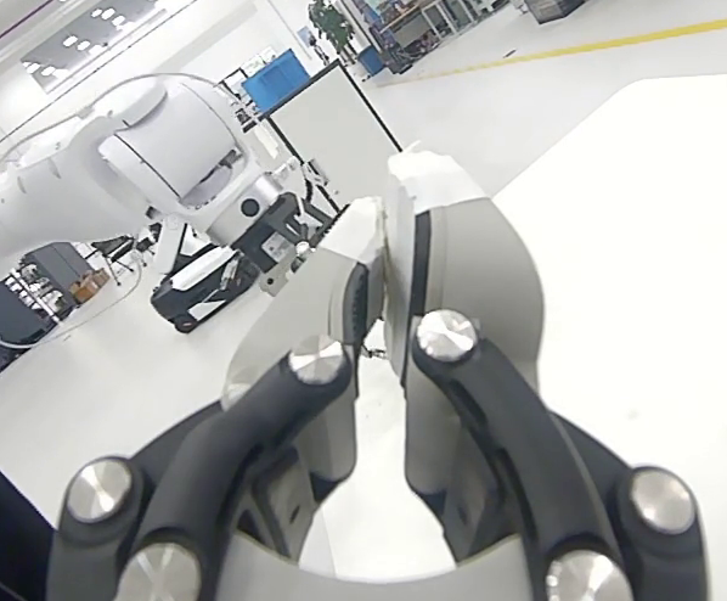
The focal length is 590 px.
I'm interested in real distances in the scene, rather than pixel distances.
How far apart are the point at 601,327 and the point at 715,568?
7.71 inches

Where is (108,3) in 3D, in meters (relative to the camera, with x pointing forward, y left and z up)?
(6.399, 2.984, 3.499)

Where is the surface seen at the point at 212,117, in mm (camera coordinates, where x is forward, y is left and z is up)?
(465, 119, 150)

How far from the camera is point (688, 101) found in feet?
2.001

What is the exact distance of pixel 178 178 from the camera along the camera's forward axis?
0.468 meters

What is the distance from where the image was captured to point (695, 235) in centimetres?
45.2

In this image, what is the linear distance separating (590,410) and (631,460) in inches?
2.11

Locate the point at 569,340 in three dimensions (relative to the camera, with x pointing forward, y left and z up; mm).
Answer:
(463, -166, -30)

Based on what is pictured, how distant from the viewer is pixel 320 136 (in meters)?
2.456

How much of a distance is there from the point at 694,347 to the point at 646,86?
0.476m

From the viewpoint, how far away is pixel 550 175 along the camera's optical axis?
701mm

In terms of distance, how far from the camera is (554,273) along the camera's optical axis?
0.543 m

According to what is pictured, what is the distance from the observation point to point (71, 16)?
6385 mm

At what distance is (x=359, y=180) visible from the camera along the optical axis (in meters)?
2.532

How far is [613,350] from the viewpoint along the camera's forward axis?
1.393 feet

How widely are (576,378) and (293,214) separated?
25.1cm
